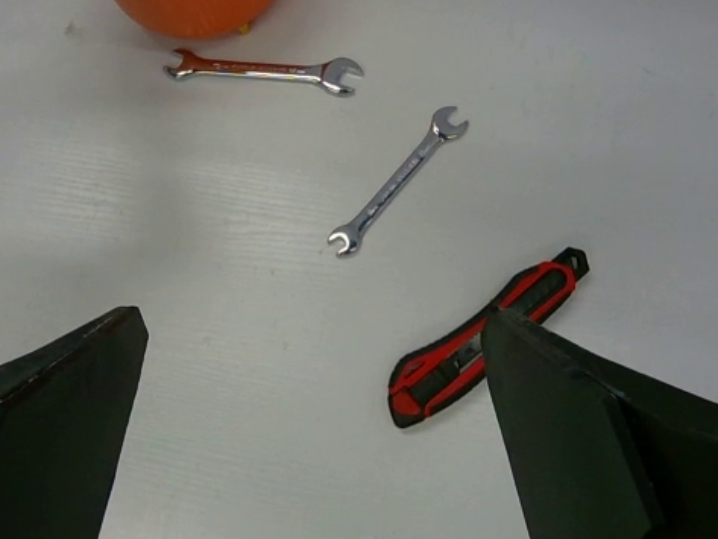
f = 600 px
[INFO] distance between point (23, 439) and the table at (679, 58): 19 inches.
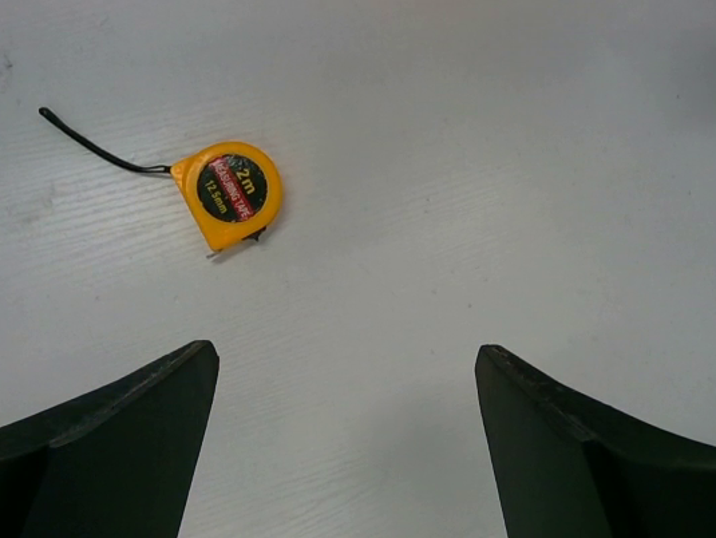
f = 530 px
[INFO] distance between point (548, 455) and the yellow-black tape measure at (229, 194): 10 inches.
